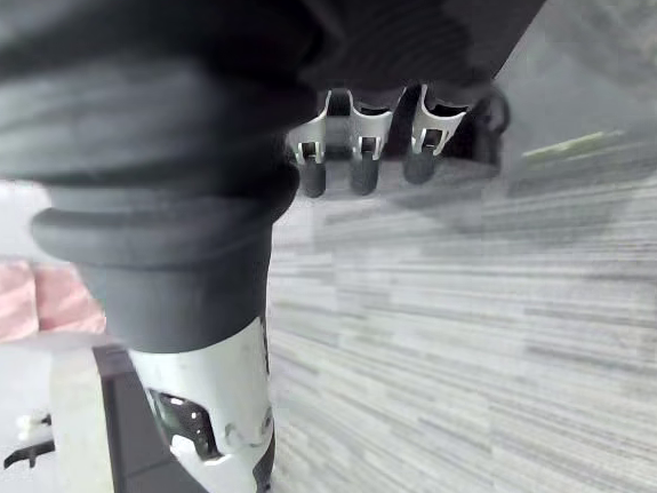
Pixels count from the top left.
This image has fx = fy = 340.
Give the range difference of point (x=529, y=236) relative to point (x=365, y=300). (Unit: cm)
That's about -36.1 cm.
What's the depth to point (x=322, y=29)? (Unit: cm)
The depth is 5.3 cm.
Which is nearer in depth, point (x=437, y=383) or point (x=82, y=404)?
Point (x=437, y=383), it seems.
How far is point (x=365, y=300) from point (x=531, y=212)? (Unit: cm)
I get 50.0 cm.
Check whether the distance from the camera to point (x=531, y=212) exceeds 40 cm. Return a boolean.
True
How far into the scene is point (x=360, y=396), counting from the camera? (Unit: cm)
Depth: 105.7 cm.
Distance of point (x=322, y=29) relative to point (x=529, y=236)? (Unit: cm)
I get 69.6 cm.
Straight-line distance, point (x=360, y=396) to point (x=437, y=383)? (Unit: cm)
Estimated: 31.1 cm.
